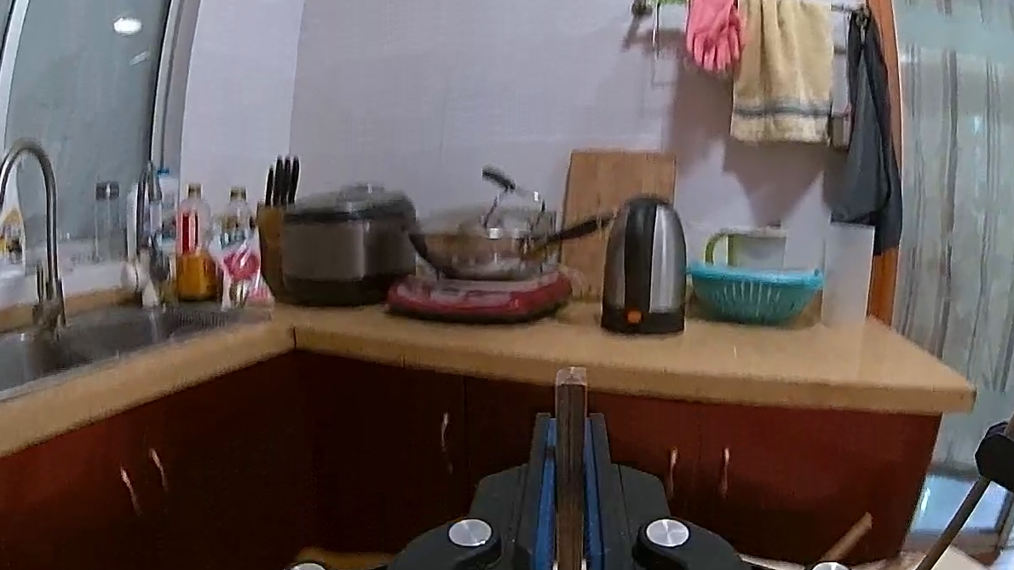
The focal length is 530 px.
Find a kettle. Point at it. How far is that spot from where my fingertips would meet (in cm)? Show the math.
Where the fingertips would meet: at (570, 438), depth ≈ 13.1 cm
Kettle: at (645, 276), depth ≈ 84.7 cm
Forward = object depth - fingertip depth = 84.7 - 13.1 = 71.6 cm
Right of the fingertips ≈ 12.0 cm
Down from the fingertips ≈ -7.5 cm
Distance = √(forward² + right² + down²) = √(71.6² + 12.0² + (-7.5)²) = 73.0 cm
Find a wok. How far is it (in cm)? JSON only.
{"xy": [498, 246], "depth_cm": 96.5}
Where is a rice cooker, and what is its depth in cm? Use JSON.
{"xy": [345, 250], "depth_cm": 97.7}
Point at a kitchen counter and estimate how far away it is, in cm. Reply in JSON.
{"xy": [656, 348], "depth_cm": 80.1}
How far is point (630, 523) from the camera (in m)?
0.082
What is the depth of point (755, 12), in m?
1.014
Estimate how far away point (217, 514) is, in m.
0.657
